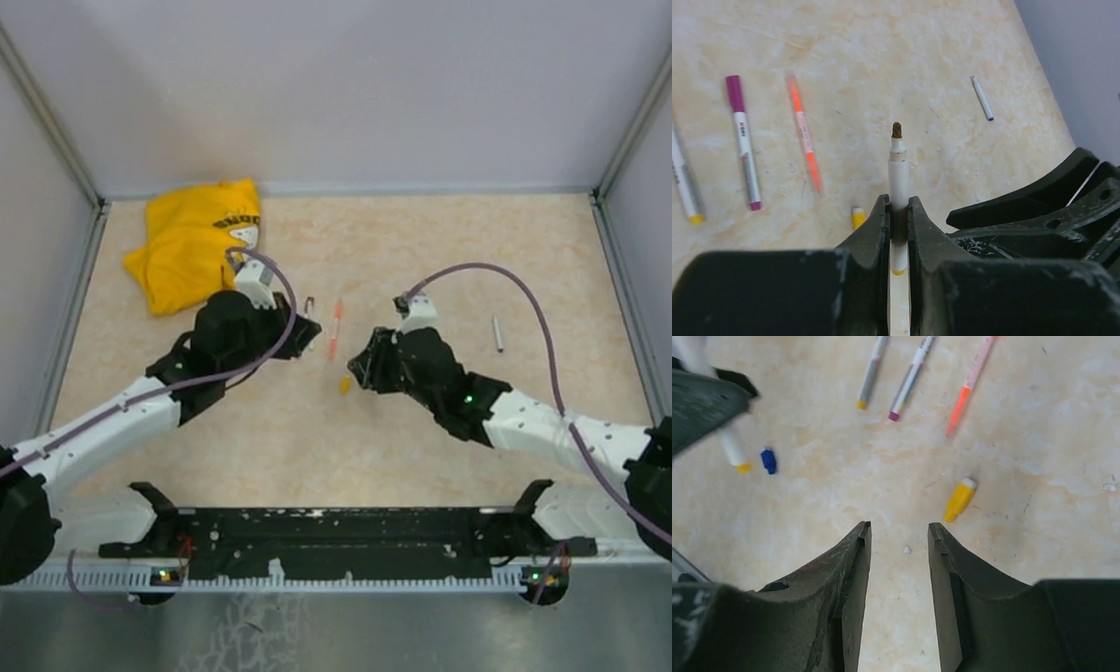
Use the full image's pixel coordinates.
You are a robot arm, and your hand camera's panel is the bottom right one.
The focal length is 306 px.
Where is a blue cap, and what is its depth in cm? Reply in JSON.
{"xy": [769, 461], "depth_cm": 39.1}
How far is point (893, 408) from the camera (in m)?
0.30
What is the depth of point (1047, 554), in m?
0.23
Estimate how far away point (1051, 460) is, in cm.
23.2
